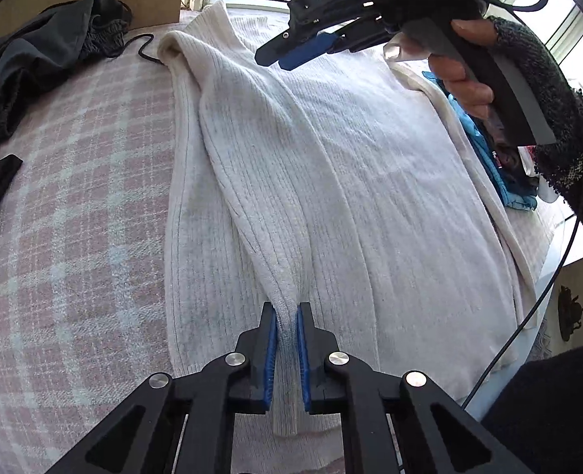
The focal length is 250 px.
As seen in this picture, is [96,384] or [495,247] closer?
[96,384]

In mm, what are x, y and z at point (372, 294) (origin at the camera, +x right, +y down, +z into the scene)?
(56, 39, 163)

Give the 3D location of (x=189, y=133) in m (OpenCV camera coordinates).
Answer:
(-0.075, -0.077, 0.165)

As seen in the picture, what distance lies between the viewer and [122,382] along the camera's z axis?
9.9 cm

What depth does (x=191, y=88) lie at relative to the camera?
0.598 ft

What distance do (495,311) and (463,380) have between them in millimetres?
86

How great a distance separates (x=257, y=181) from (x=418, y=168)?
172 mm

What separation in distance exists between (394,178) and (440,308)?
0.401 ft

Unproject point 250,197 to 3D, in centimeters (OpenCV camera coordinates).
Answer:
(-2.6, -2.5, 15.6)

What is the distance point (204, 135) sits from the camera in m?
0.166

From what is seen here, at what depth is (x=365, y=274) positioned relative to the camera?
0.165m

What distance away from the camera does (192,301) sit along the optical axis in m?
0.130

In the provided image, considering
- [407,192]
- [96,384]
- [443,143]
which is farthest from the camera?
[443,143]

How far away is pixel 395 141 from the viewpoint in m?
0.236

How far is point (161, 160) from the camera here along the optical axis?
16.1 cm

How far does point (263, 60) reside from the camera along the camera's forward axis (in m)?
0.186

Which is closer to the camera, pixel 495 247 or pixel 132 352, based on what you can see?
pixel 132 352

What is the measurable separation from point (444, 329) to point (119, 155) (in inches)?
11.79

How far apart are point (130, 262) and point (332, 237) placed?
0.430 feet

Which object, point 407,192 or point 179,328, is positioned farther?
point 407,192

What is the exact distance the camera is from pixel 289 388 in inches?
4.82

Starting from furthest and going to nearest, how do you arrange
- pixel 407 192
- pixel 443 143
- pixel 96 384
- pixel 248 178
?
1. pixel 443 143
2. pixel 407 192
3. pixel 248 178
4. pixel 96 384

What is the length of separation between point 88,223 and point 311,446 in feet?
0.673
